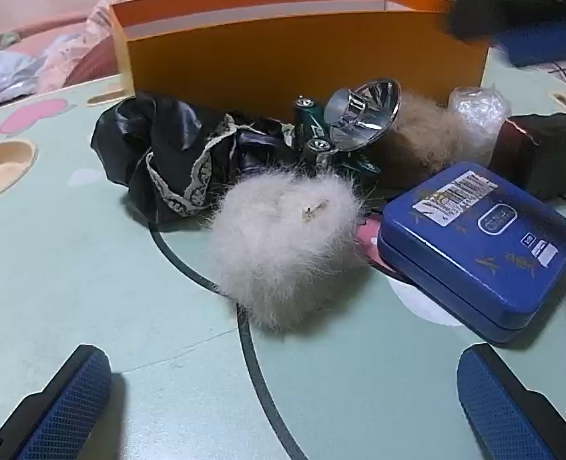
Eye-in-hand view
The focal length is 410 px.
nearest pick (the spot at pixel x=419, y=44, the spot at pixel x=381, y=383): the spot at pixel x=381, y=383
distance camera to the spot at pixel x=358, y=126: 14.3 centimetres
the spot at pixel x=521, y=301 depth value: 10.5 centimetres
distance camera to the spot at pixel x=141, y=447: 9.4 centimetres
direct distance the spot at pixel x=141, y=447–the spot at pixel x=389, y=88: 14.3 centimetres
